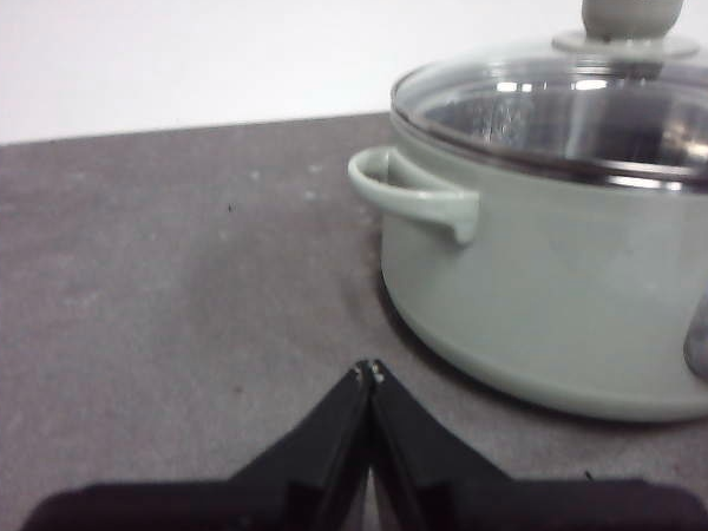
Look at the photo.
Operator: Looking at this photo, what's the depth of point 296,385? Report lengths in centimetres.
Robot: ~30.2 centimetres
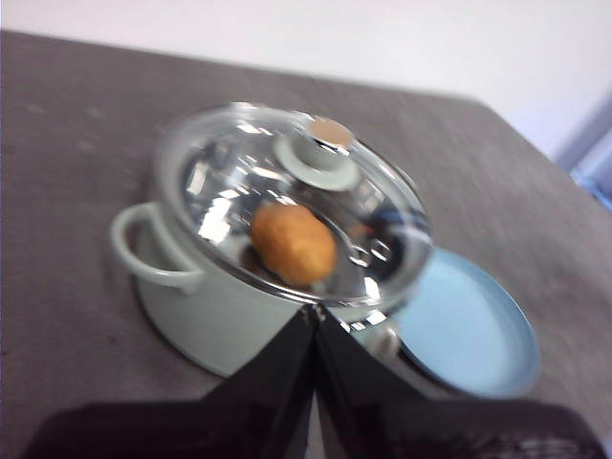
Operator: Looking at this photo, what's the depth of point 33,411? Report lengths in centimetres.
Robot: ~30.4 centimetres
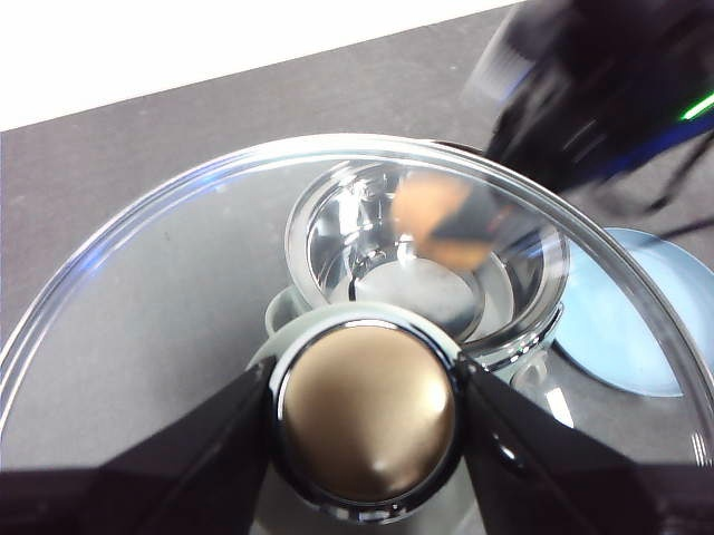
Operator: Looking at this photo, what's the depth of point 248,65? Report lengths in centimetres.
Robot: ~82.3 centimetres
